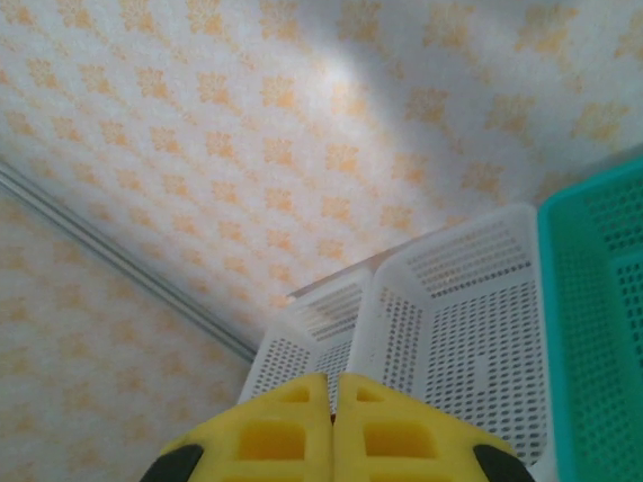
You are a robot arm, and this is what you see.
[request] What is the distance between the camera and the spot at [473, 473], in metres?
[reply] 0.057 m
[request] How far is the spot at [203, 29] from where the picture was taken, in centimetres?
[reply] 53.2 cm
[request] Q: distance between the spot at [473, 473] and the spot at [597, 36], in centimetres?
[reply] 48.8 cm
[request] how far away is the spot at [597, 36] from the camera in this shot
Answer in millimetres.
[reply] 410 mm
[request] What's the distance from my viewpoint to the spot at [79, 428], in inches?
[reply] 31.8 in
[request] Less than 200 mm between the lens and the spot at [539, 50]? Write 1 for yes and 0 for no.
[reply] 0
